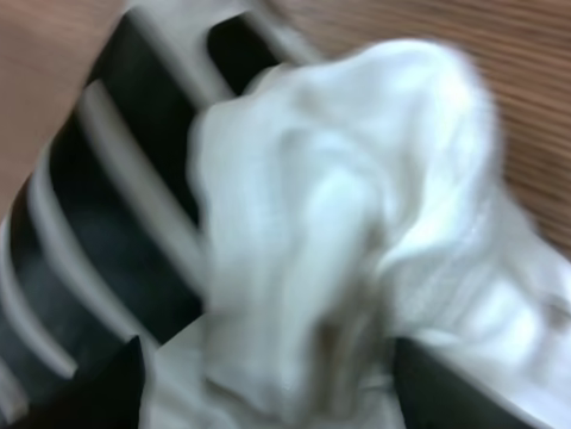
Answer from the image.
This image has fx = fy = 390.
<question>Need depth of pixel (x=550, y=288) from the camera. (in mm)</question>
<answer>113 millimetres</answer>
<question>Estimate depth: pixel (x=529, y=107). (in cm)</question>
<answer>11.0 centimetres</answer>
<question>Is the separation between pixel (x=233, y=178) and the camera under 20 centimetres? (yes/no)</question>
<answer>yes</answer>
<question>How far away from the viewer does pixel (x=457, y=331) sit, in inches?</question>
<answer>4.6 inches</answer>
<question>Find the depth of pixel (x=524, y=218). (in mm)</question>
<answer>113 millimetres</answer>
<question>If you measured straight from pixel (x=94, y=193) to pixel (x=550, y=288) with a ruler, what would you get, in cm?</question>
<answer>13.2 centimetres</answer>
